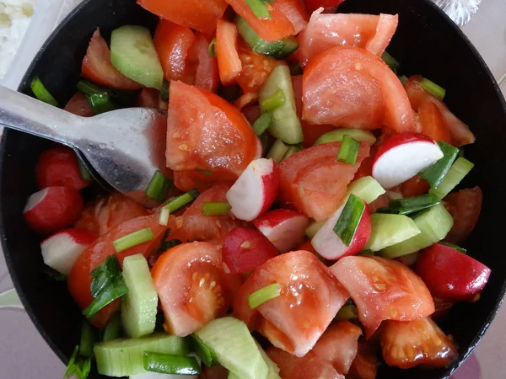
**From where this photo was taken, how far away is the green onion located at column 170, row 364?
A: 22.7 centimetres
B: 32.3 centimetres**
B

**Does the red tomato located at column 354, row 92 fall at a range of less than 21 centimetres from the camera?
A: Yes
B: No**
B

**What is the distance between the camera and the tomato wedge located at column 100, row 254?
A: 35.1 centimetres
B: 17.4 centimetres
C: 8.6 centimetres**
A

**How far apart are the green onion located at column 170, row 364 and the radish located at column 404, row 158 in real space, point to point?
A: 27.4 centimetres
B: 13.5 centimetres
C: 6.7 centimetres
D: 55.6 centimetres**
B

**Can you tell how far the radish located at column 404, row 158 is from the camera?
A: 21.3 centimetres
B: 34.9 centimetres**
B

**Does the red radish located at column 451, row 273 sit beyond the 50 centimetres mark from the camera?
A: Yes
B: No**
B

